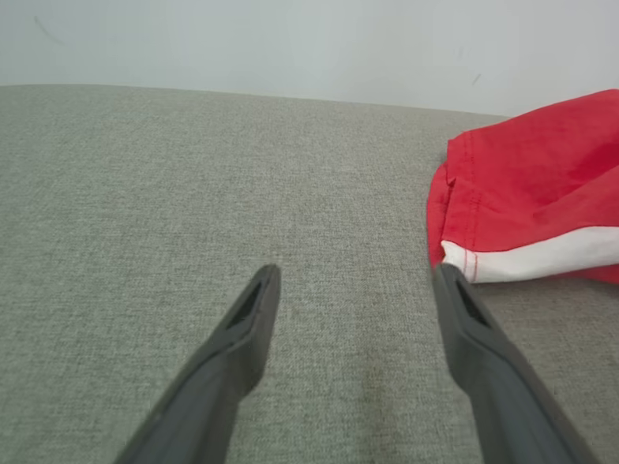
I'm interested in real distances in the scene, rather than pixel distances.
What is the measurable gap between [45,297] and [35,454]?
2.57 inches

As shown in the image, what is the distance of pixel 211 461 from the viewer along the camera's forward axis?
67mm

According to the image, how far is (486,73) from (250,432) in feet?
1.91

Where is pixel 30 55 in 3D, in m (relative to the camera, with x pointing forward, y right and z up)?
(0.520, -0.357, 0.226)

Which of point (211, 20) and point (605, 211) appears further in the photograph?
point (211, 20)

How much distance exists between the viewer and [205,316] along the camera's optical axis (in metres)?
0.16

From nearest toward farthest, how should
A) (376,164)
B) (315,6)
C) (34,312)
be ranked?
(34,312)
(376,164)
(315,6)

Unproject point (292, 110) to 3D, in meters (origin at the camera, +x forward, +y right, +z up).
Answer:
(0.338, -0.014, 0.105)

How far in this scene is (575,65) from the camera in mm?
535

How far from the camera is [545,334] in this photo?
163mm

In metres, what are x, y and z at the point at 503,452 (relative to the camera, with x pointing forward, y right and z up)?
(0.060, 0.032, -0.037)

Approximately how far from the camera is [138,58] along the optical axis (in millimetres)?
526

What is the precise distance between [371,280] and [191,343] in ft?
0.27

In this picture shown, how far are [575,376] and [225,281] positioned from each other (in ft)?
0.51

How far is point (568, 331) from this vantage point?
16.5 cm

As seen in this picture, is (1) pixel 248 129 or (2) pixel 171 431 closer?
(2) pixel 171 431

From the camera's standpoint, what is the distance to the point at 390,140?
0.30 m

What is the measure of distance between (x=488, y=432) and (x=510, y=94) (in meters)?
0.62

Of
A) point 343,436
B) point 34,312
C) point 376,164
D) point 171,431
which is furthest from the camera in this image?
point 376,164

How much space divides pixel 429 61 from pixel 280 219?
0.44 m

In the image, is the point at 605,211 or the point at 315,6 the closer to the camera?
the point at 605,211

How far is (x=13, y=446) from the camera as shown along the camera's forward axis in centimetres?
12.8

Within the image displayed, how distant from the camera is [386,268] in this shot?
187 mm
